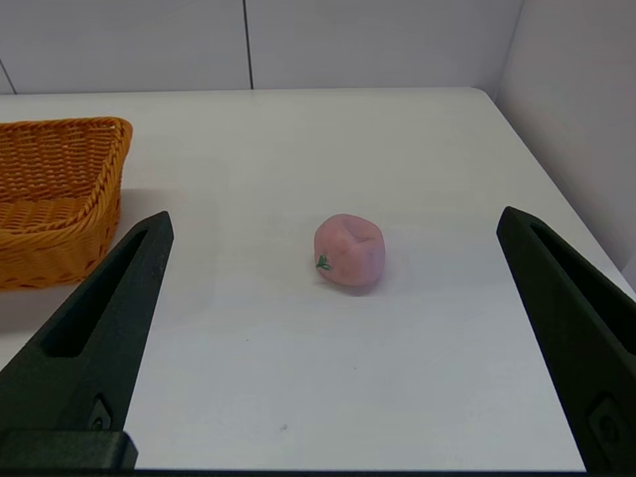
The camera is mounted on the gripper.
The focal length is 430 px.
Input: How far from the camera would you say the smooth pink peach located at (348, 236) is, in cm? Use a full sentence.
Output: The z-distance from the camera to the smooth pink peach located at (348, 236) is 35.9 centimeters.
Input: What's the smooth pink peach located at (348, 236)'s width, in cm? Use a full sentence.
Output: The real width of the smooth pink peach located at (348, 236) is roughly 5.9 centimeters.
